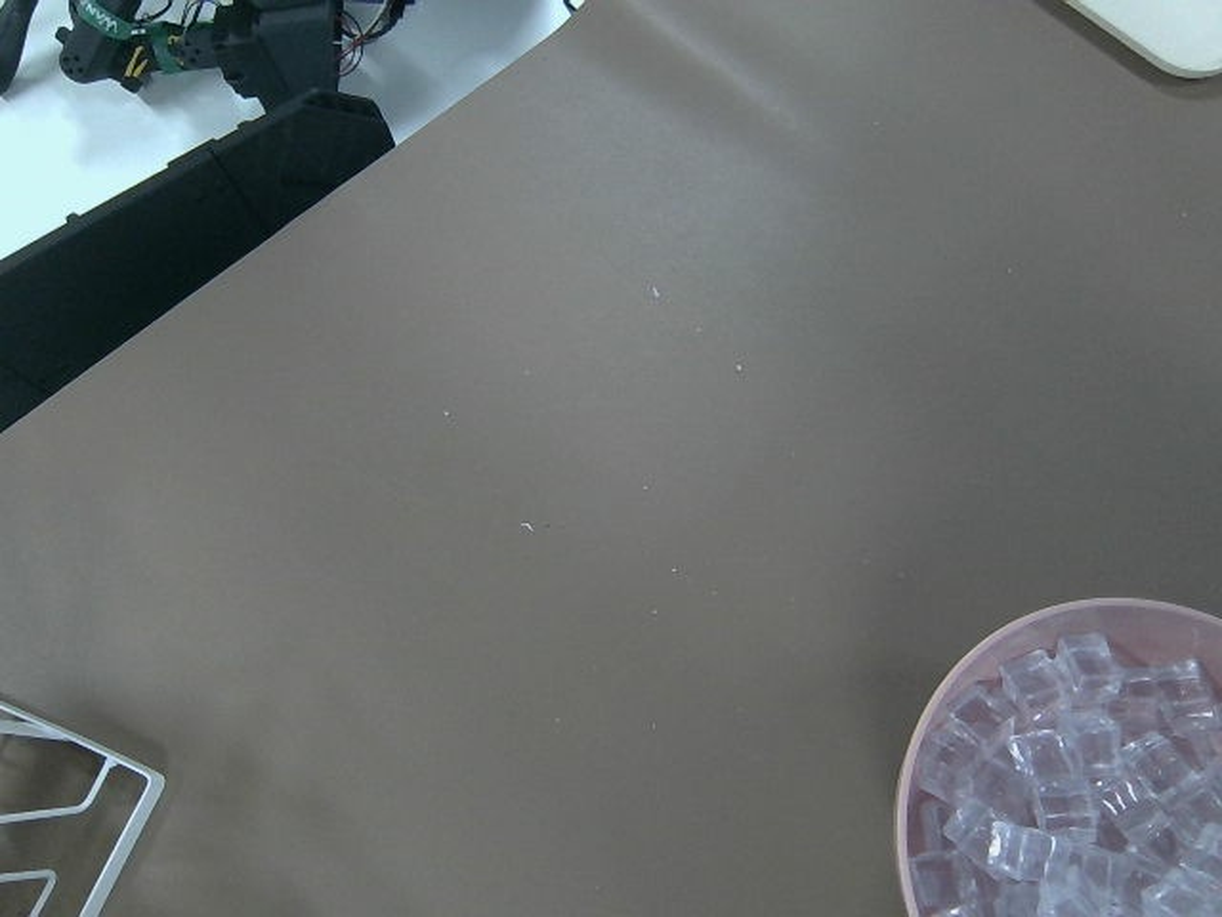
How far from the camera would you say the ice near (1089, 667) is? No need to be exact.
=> 39 cm
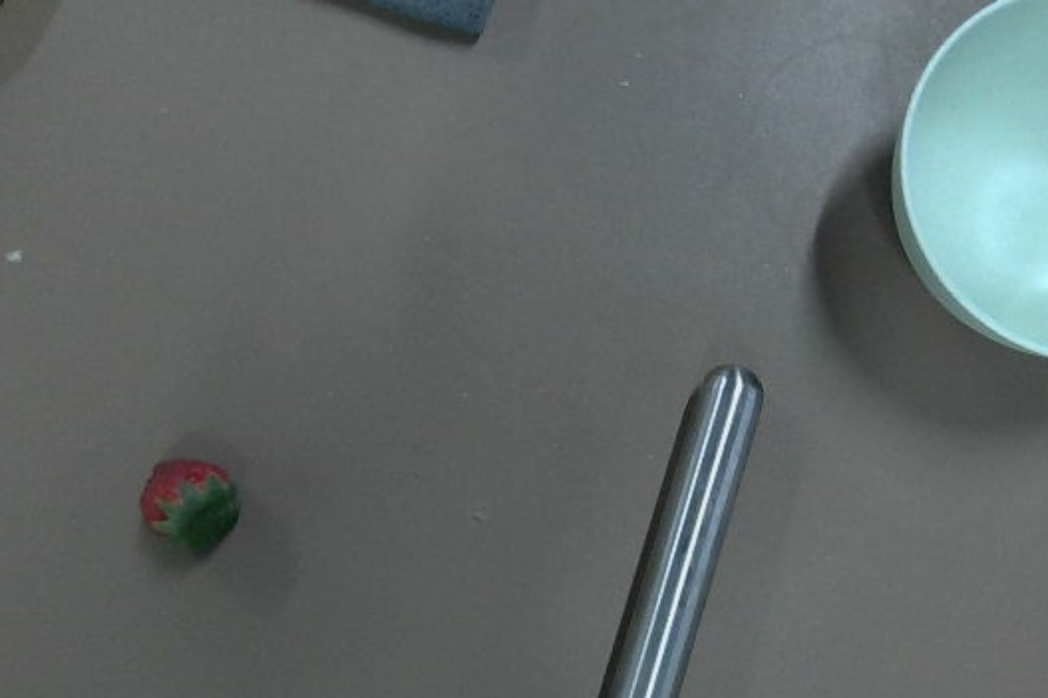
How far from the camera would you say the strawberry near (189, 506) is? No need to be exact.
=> 32 cm
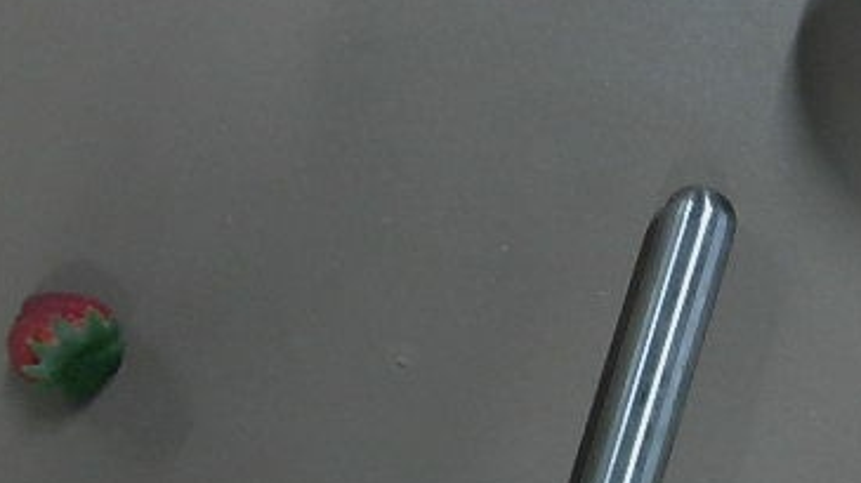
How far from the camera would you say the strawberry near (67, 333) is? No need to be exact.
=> 33 cm
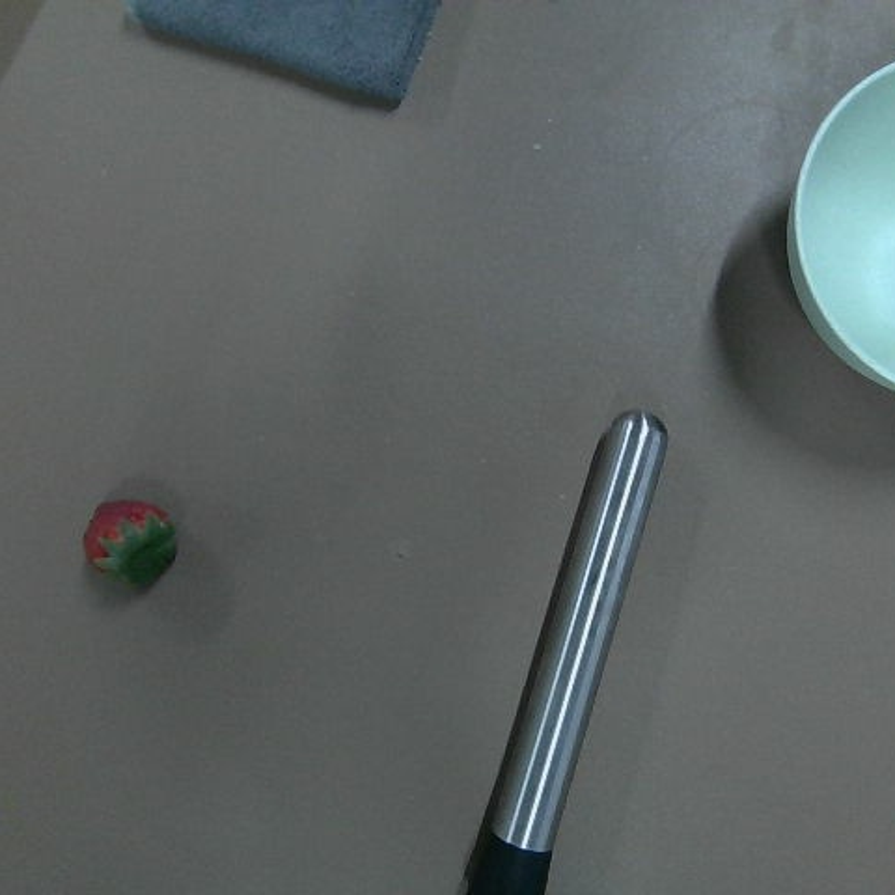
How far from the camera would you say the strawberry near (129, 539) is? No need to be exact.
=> 32 cm
